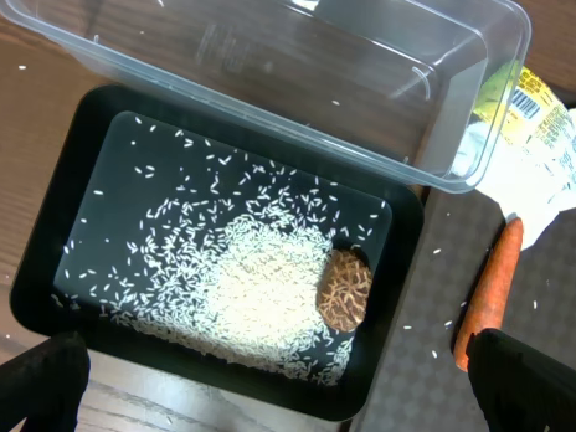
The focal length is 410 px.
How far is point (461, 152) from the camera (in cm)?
27.9
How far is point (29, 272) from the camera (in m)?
0.297
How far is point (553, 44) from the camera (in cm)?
36.7
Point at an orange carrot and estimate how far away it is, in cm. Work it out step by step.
Pixel: (490, 296)
Edge pixels: (464, 371), (520, 219)
Apparent size = sqrt((520 - 464)^2 + (371 - 219)^2) = 162 px
True size: about 13.8 cm
Distance from the camera = focal length * true size / apparent size = 410 * 13.8 / 162 = 34.9 cm
